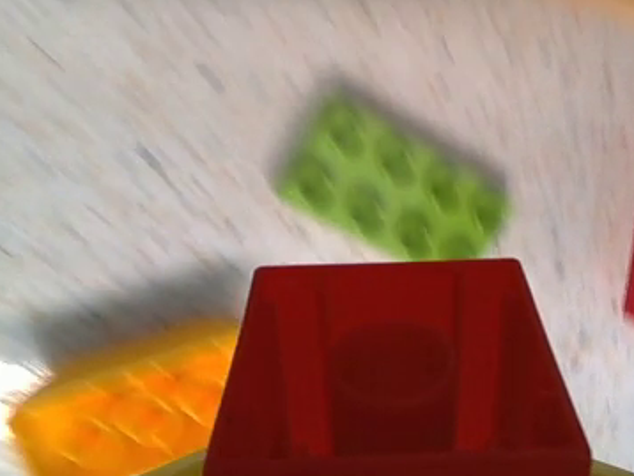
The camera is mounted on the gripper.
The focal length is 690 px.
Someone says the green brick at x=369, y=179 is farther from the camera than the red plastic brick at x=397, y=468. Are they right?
Yes
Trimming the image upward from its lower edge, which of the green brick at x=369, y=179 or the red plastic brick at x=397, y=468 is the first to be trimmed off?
The red plastic brick
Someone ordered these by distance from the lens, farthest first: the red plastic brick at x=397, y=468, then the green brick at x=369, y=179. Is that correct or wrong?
Wrong
